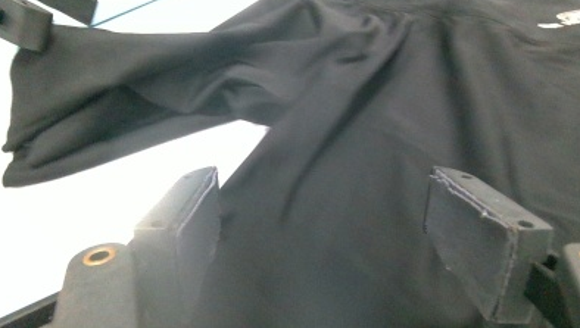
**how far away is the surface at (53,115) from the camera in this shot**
Approximately 21.3 cm.

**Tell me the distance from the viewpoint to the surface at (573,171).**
Approximately 17.0 cm.

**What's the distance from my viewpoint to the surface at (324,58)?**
Approximately 25.3 cm.

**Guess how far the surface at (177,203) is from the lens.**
Approximately 7.8 cm.

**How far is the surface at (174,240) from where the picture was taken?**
Approximately 6.6 cm.

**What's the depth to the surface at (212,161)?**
Approximately 19.6 cm.

